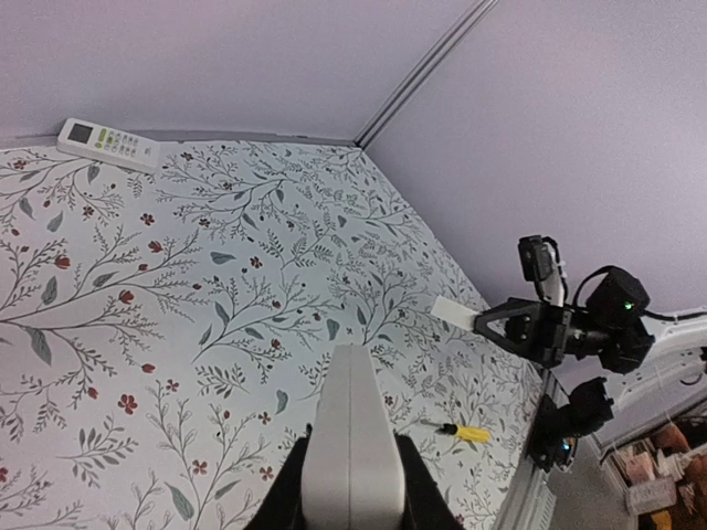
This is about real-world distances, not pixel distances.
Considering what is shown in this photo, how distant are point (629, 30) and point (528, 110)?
1.011 feet

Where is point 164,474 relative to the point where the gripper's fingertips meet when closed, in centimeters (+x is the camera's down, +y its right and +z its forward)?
(11.8, -14.8, 14.8)

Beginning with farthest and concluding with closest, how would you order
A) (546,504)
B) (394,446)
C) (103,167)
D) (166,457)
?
(546,504), (103,167), (166,457), (394,446)

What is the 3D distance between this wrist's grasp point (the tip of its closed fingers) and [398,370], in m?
0.413

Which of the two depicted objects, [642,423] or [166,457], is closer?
[166,457]

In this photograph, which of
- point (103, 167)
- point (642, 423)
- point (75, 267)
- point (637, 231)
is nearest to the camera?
point (75, 267)

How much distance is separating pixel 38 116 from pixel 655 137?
3.380ft

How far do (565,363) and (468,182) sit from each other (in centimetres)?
49.4

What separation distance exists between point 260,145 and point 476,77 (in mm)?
516

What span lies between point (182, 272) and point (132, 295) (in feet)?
0.221

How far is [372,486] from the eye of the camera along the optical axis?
0.062m

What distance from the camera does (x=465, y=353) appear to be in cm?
61.5

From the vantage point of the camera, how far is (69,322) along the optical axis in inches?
10.33

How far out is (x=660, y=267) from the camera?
604 mm

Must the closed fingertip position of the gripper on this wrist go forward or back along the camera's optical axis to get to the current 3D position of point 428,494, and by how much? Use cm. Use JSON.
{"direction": "back", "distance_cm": 2.9}

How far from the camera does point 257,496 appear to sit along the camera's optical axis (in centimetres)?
27.7

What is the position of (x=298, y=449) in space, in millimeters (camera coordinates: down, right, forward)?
(46, -12, 82)

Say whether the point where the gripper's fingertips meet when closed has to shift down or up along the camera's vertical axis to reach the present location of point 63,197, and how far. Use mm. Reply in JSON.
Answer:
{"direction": "up", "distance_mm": 120}

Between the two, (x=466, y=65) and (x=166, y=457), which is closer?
(x=166, y=457)

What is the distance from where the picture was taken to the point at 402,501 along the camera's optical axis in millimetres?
62

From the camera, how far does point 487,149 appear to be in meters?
0.784

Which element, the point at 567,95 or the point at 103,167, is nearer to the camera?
the point at 103,167

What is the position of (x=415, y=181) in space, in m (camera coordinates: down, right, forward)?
(-0.193, 0.160, 0.902)

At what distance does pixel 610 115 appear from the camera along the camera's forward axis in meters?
0.612

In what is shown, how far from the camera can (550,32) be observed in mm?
639

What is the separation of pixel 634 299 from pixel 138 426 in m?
0.517

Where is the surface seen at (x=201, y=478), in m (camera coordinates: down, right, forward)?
(0.180, -0.123, 0.258)
